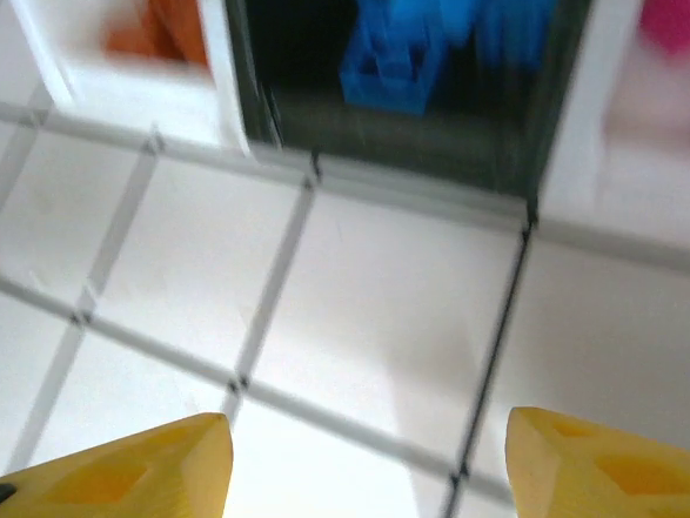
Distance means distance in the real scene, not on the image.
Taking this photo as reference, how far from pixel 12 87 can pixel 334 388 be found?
29.2 cm

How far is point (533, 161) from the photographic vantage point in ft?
0.487

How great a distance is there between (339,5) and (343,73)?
64mm

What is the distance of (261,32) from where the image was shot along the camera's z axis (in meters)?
0.175

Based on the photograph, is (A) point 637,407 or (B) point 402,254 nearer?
(A) point 637,407

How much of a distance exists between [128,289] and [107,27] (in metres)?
0.137

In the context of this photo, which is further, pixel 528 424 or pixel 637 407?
pixel 637 407

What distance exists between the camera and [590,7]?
0.120 m

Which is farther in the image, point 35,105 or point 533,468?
point 35,105

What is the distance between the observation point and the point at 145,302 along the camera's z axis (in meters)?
0.232

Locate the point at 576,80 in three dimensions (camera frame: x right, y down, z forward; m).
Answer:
(0.066, -0.051, 0.130)

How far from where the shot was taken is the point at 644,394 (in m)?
0.159

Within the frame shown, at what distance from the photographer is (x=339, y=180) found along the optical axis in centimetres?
21.7

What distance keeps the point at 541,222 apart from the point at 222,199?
0.150m

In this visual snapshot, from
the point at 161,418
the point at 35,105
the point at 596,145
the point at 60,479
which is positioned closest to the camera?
the point at 60,479

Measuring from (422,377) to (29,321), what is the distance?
0.696 feet

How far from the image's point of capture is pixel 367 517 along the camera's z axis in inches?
6.93

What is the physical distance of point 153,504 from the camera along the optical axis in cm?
6.2

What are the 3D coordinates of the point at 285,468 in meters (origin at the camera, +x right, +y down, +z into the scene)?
(-0.025, 0.086, 0.190)

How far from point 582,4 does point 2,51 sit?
0.362 m

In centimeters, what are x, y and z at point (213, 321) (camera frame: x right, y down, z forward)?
(-6.2, 2.9, 21.8)

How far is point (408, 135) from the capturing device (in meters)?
0.168

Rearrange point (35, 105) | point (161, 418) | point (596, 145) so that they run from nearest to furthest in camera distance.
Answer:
point (596, 145) < point (161, 418) < point (35, 105)
